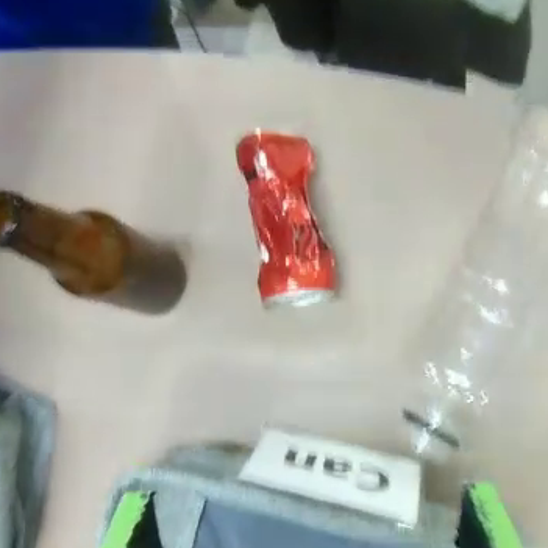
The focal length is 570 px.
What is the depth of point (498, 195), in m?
0.385
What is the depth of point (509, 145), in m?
0.386
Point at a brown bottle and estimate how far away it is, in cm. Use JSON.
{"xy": [99, 258], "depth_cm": 30.1}
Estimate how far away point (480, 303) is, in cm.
38.2
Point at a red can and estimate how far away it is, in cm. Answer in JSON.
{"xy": [275, 163], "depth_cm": 37.0}
